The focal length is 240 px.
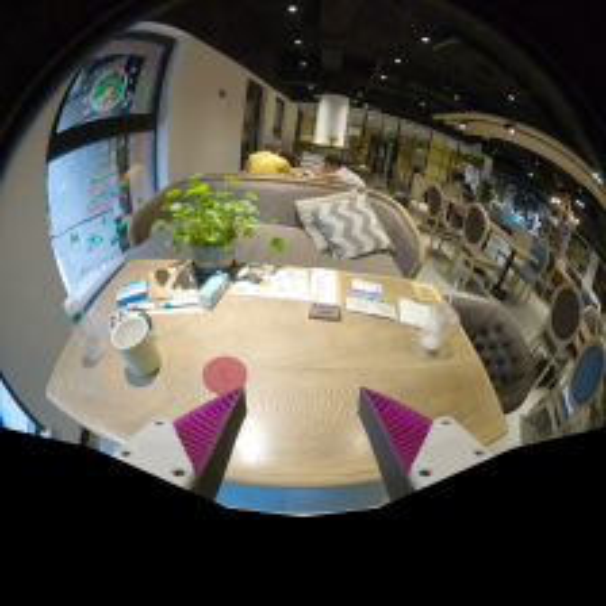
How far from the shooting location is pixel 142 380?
37.6 centimetres

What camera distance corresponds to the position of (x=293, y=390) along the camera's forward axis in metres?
0.420

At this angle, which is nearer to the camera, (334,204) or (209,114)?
(334,204)

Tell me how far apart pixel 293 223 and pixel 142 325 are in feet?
4.340

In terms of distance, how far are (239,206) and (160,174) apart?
156.1 centimetres

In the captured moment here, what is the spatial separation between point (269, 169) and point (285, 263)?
1.368 metres

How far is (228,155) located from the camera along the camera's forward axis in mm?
2566

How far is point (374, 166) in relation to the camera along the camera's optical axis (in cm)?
505.2

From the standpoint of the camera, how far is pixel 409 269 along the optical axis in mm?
1229

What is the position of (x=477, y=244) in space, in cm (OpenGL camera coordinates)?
(177.9, 58.7, -187.4)

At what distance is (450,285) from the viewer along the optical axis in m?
2.409

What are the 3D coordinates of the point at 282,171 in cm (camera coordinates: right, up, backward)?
(-20.3, 127.5, -206.0)

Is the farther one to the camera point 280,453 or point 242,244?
point 242,244

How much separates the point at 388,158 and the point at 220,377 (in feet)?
20.570

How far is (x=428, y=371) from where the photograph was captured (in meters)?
0.477

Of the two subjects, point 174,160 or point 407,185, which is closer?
point 174,160

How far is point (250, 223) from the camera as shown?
1.896ft

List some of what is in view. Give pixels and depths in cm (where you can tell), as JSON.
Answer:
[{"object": "small flat round red coaster", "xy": [225, 374], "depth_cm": 42.7}, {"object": "small whitish container", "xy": [431, 320], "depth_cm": 50.5}, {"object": "leafy green potted plant", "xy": [204, 223], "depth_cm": 54.0}, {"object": "pale wooden table", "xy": [298, 366], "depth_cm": 46.6}, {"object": "short cylindrical cup", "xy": [133, 344]}, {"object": "patterned zigzag cushion", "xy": [344, 223], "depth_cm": 131.0}]
